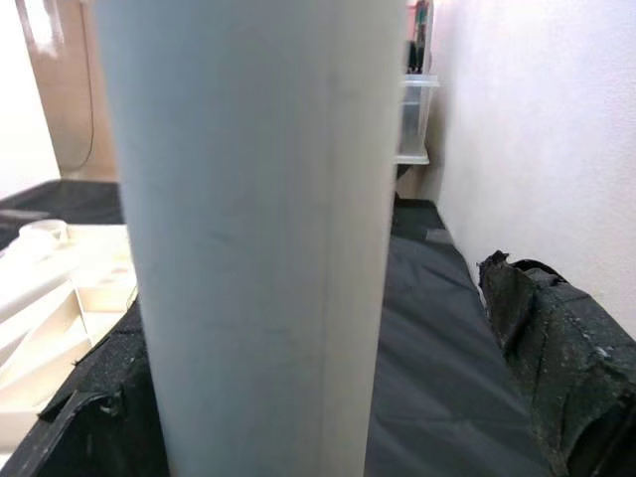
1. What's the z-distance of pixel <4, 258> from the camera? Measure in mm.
480 millimetres
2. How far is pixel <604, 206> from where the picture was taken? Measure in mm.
317 millimetres
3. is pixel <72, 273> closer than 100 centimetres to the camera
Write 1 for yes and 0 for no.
1
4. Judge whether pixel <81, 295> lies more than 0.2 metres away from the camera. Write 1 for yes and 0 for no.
1
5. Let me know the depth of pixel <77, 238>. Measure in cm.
54.8 centimetres
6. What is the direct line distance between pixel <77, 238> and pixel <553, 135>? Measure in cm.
59.3 centimetres
